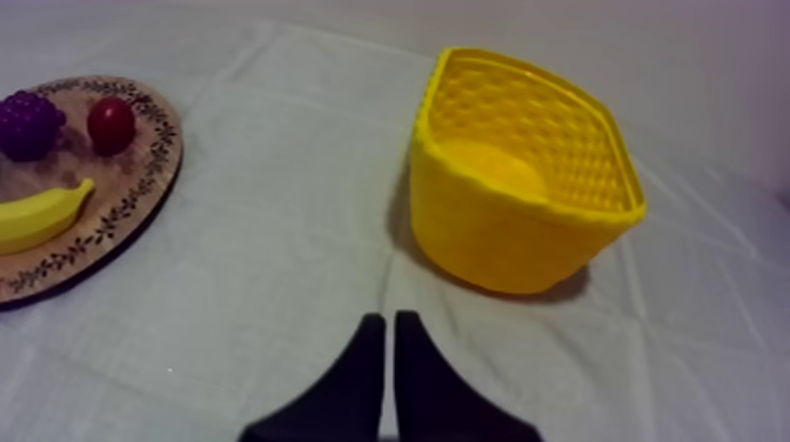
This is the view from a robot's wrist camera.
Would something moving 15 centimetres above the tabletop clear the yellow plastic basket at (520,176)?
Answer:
Yep
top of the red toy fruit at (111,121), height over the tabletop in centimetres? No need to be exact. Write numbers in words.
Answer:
Four centimetres
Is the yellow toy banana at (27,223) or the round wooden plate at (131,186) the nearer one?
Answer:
The yellow toy banana
